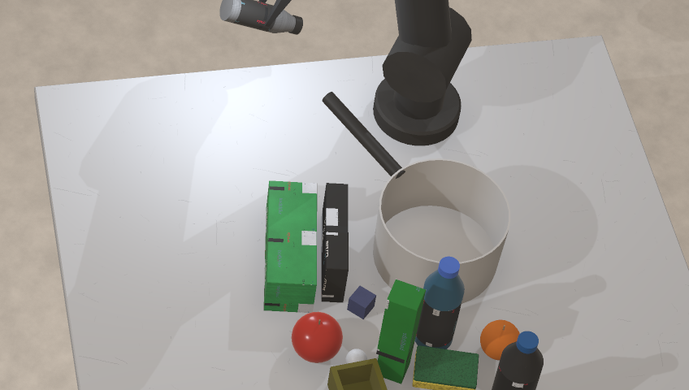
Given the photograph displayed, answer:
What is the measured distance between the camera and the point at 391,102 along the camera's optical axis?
3.32m

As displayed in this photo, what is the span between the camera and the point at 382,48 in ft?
14.94

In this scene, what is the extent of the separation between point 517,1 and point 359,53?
0.41m

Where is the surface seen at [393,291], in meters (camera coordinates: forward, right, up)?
(2.898, 0.069, -0.136)

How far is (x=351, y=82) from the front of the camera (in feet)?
11.11

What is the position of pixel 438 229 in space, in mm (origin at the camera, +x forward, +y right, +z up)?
(3211, 147, -54)

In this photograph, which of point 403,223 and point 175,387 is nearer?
point 175,387

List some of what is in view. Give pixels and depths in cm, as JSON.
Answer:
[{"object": "pot", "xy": [433, 215], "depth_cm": 322.7}, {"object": "box", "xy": [335, 243], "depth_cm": 307.1}]

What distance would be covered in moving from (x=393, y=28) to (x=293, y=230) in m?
1.57

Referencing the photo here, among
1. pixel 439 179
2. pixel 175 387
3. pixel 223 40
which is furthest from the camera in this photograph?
pixel 223 40

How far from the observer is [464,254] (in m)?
3.19

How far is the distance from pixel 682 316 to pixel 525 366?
36.3 cm

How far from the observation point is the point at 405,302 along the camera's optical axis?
288.8cm

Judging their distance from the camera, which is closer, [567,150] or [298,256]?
[298,256]

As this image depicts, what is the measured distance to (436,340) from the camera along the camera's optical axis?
119.87 inches

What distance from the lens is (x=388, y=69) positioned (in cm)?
321.5

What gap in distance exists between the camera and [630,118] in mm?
3397

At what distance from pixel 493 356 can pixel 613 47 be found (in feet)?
5.64
